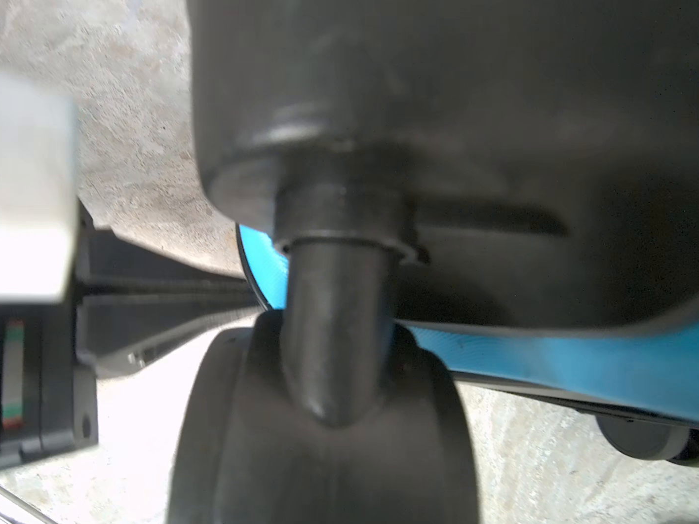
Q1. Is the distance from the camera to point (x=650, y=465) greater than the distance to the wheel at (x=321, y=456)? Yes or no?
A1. Yes

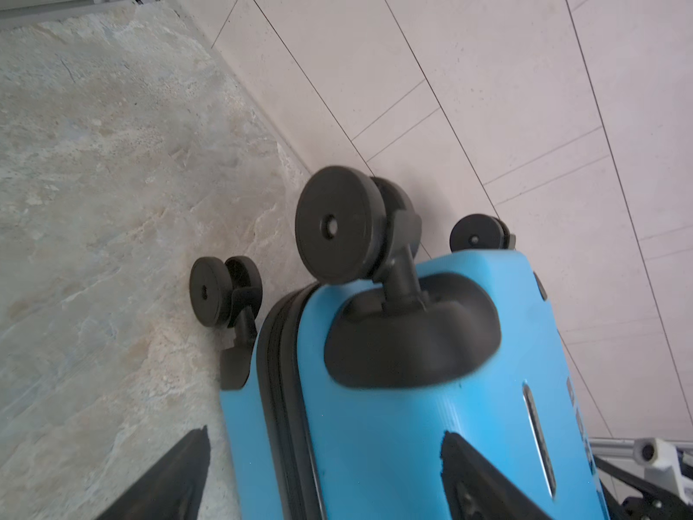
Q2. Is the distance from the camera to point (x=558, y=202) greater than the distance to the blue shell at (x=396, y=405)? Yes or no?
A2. Yes

